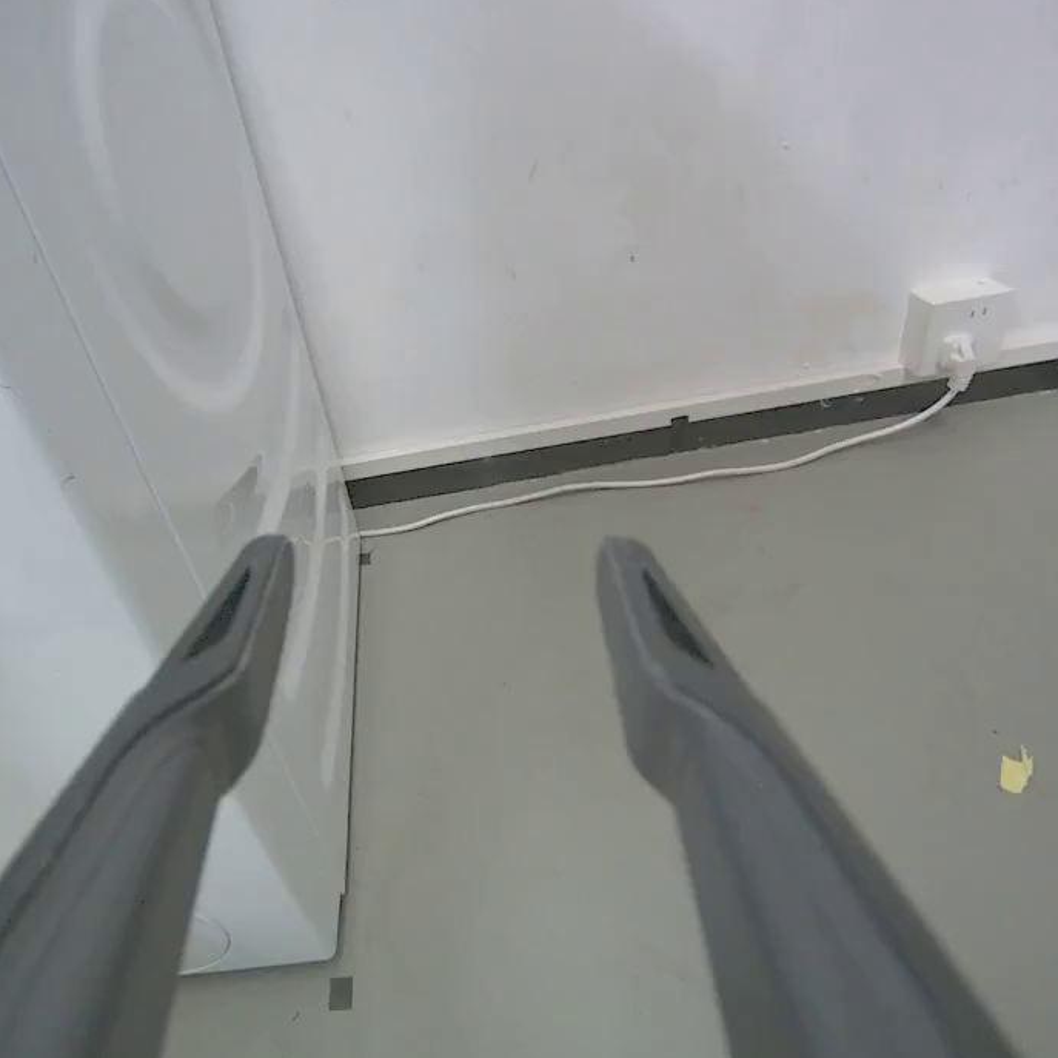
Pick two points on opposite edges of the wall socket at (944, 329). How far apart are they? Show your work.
Actual size ≈ 11.4 cm
Opposite edges: (903, 329), (1009, 329)
Apparent size = 1009 - 903 = 106 px
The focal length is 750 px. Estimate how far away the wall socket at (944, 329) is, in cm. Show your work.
Depth = focal length × actual size / apparent size = 750 × 11.4 / 106 = 80.7 cm
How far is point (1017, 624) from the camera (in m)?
0.63
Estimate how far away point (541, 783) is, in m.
0.60
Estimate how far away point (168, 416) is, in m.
0.36
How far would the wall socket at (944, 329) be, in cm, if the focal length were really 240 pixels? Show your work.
Depth = focal length × actual size / apparent size = 240 × 11.4 / 106 = 25.8 cm
